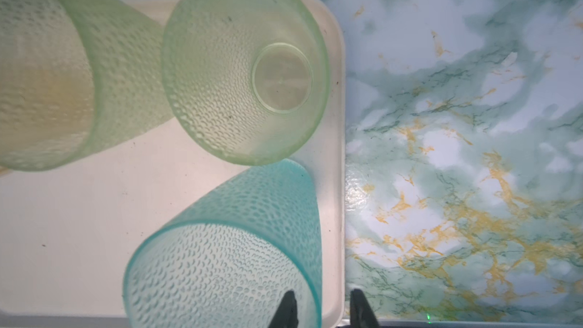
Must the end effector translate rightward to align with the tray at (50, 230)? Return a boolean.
False
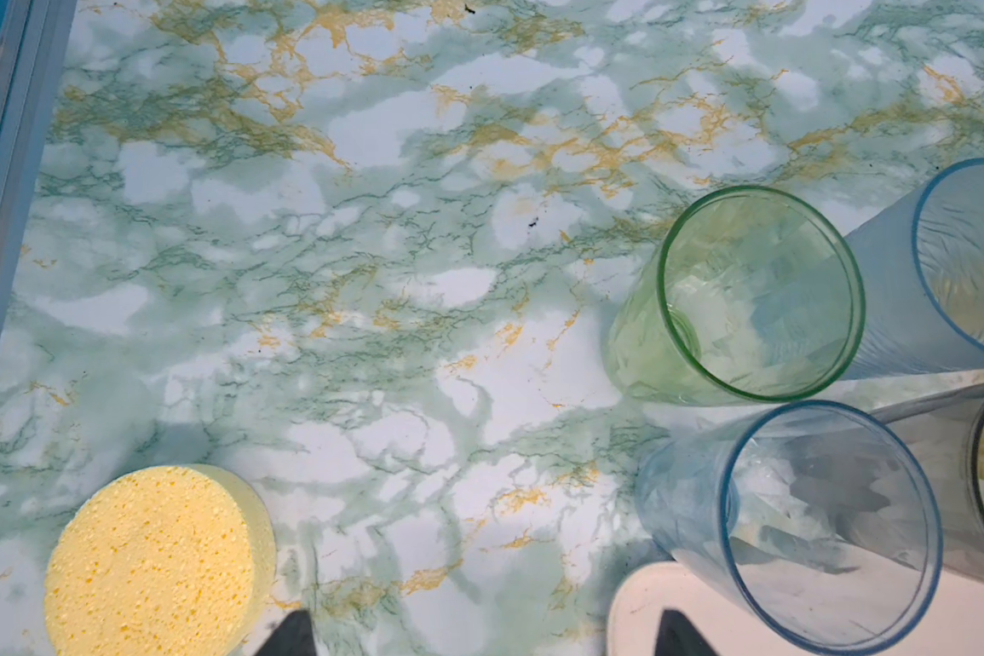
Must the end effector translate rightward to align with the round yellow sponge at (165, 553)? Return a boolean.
False
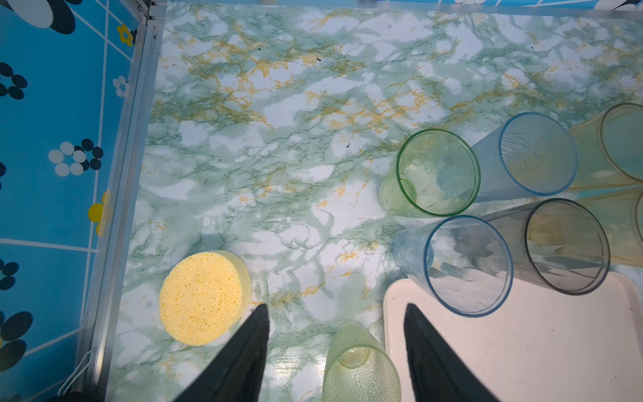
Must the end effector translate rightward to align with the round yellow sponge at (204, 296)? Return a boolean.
False
